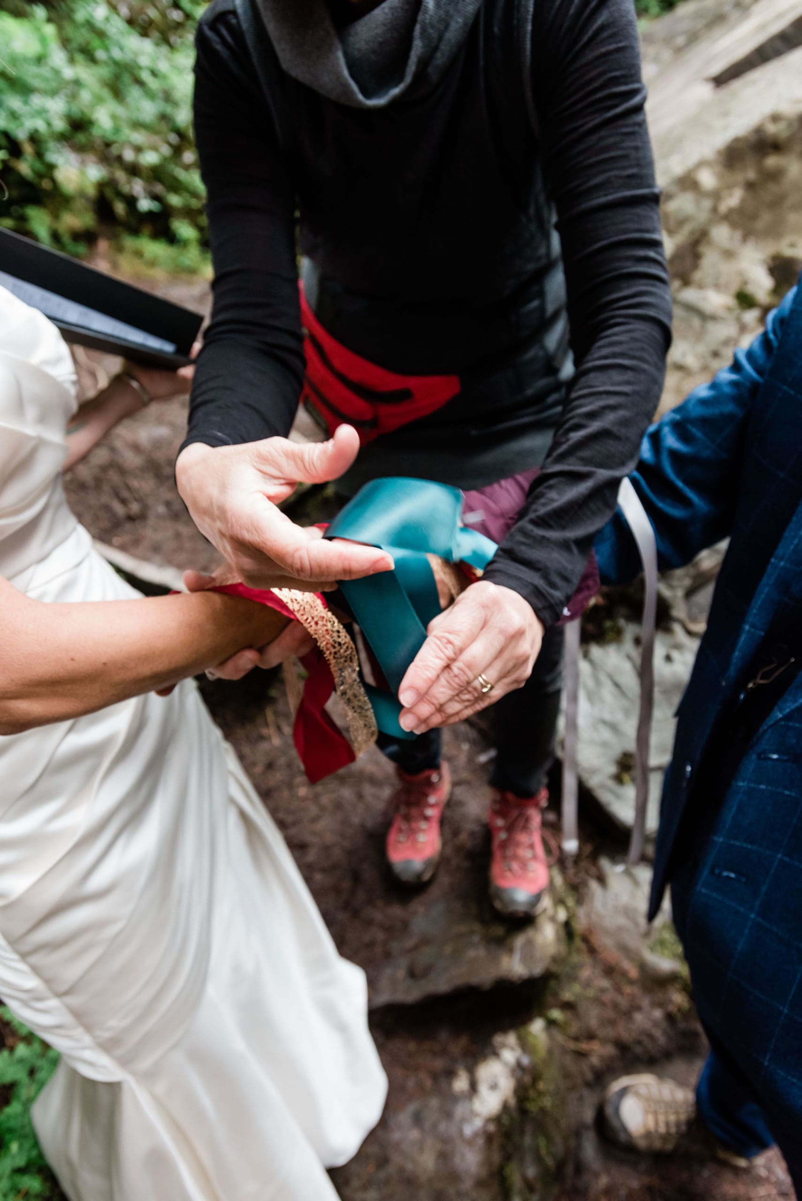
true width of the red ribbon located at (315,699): 3.4 centimeters
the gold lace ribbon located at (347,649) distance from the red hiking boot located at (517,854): 66.1 centimeters
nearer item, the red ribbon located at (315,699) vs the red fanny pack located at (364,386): The red ribbon
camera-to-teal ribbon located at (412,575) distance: 60.3 centimeters
